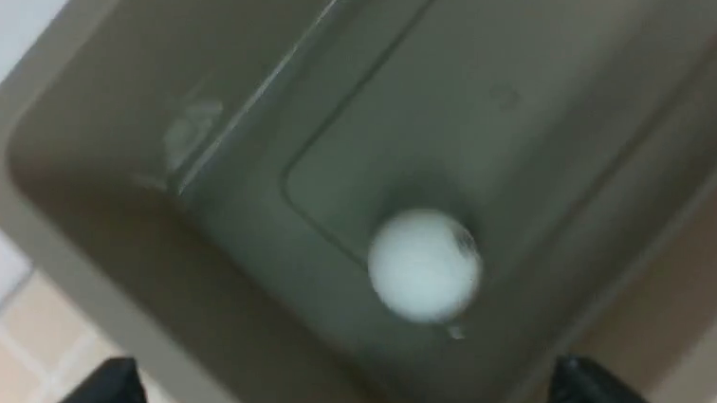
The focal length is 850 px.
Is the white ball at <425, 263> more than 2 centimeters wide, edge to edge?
yes
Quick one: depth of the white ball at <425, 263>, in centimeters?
Approximately 30.2 centimeters.
